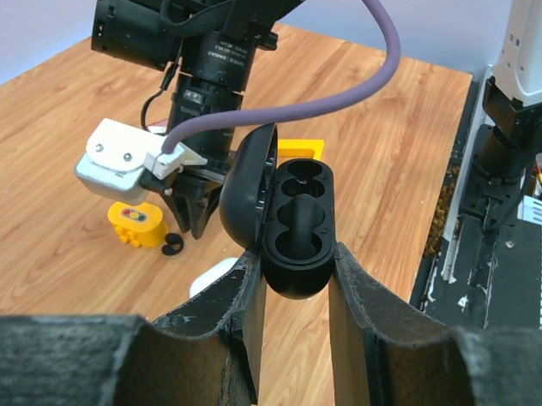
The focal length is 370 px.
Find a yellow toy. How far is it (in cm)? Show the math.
Position in the image: (137, 221)
Edges: (111, 224), (166, 226)
Size in the image = sqrt((166 - 111)^2 + (226 - 224)^2) = 55 px
Real size: about 5.7 cm
Depth = focal length * real size / size in the image = 370 * 5.7 / 55 = 38.3 cm
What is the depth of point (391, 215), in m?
0.472
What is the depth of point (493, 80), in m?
0.442
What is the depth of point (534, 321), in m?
0.388
